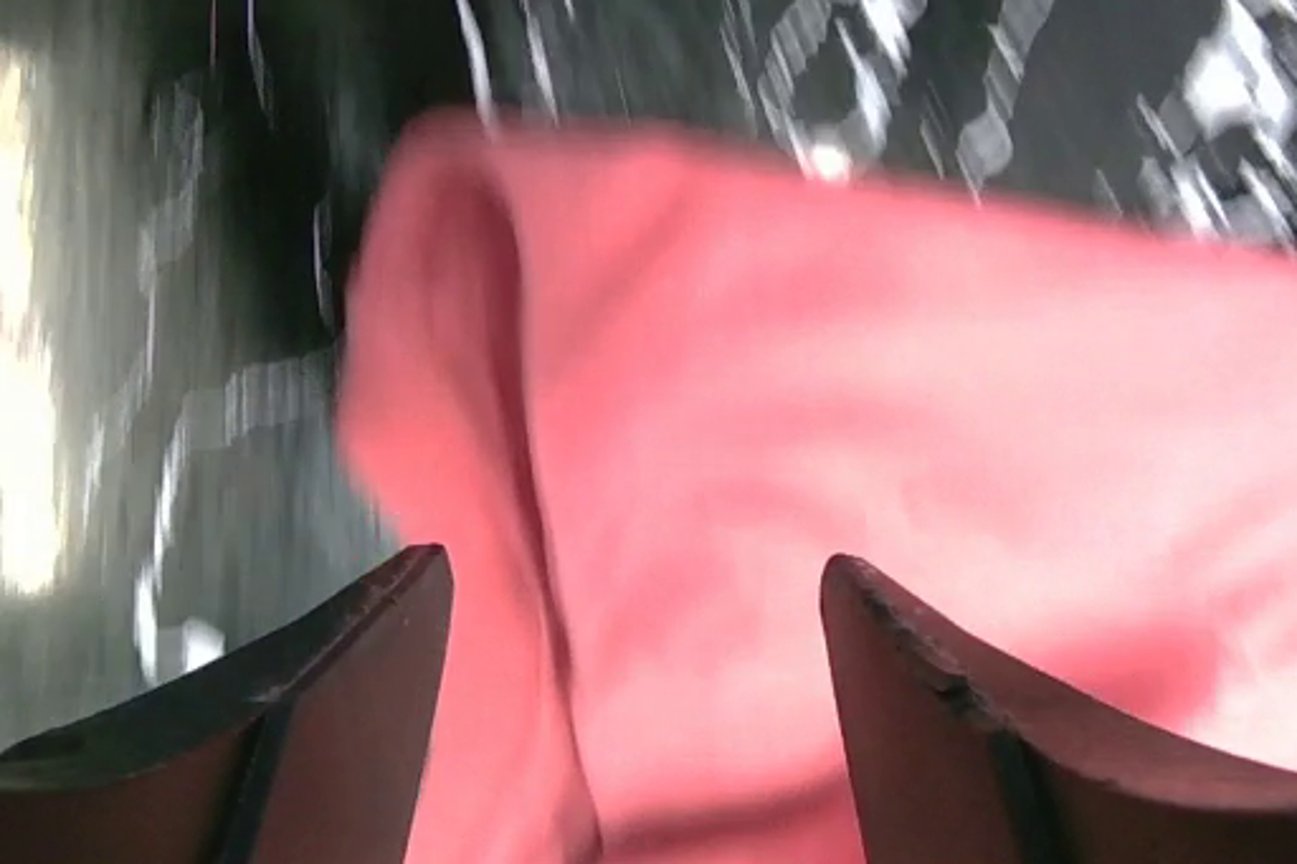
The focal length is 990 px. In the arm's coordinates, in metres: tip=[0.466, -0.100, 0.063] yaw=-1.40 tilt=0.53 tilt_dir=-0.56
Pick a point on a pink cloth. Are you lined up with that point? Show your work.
Pink cloth: pixel (662, 371)
Spot straight below the gripper: (555, 451)
Error right in the image ≈ 0.021 m
Error up in the image ≈ 0.014 m
Image right, in the arm's axes = (cos(yaw), sin(yaw)) = (cos(-1.40), sin(-1.40)) = (0.170, -0.985)
Image up, in the arm's axes = (-sin(yaw), cos(yaw)) = (0.985, 0.170)
Move = error right * image right + error up * image up = 0.021 * (0.170, -0.985) + 0.014 * (0.985, 0.170) = (0.017, -0.018) m
New position = tip + move = (0.466, -0.100) + (0.017, -0.018) = (0.483, -0.118) m
Length of the move = sqrt(0.017^2 + (-0.018)^2) = 0.025 m
Lined up (within 0.02 m)? 0.025 >= 0.02, so no
